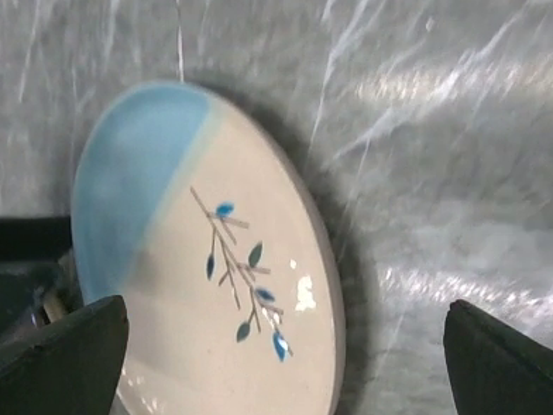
From the camera, how far is the pale blue-and-cream plate @ 213,288?
Options: 171 millimeters | 109 millimeters | 70 millimeters | 268 millimeters
-> 268 millimeters
Tell me the distance from the viewpoint to pixel 459,151.
Options: 369 millimeters | 180 millimeters | 759 millimeters | 1559 millimeters
-> 180 millimeters
Guess how far pixel 483,93 is from the lens.
Options: 119 millimeters | 83 millimeters | 58 millimeters | 172 millimeters
-> 172 millimeters
Judging from the image, how far is the pale blue-and-cream plate @ 213,288 from pixel 483,93?
Options: 283 millimeters | 519 millimeters | 154 millimeters | 84 millimeters
-> 154 millimeters
What is the direct line distance between pixel 265,275 and pixel 459,151?
Options: 61 millimeters | 100 millimeters
-> 100 millimeters
